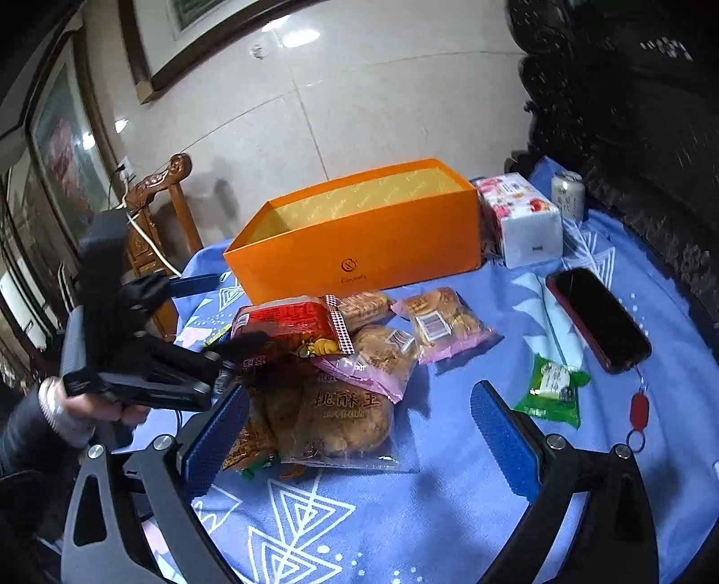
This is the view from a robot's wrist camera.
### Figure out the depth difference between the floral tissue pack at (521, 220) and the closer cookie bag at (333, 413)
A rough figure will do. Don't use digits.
Eight centimetres

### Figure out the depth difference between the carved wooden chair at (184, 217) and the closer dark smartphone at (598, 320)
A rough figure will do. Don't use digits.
Thirty centimetres

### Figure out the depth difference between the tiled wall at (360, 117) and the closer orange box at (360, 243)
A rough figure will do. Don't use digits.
Fifteen centimetres

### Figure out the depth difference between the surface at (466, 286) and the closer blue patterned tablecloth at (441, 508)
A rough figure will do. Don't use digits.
Eighteen centimetres

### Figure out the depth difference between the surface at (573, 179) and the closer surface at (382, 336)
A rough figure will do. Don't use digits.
Six centimetres

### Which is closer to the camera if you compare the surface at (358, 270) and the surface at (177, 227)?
The surface at (358, 270)

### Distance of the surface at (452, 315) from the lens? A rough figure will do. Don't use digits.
Twenty-six centimetres

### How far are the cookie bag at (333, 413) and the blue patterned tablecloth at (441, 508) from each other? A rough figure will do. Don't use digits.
Eleven centimetres

